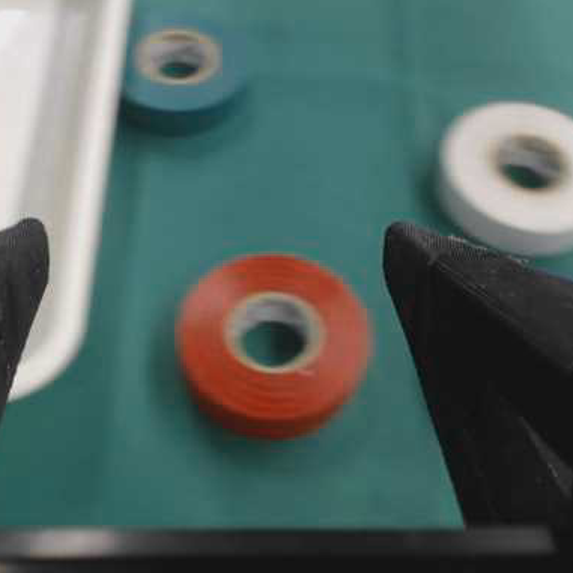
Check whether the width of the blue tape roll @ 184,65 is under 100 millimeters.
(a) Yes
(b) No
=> a
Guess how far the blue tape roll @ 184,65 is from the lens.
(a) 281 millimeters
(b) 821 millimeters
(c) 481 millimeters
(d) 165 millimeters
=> c
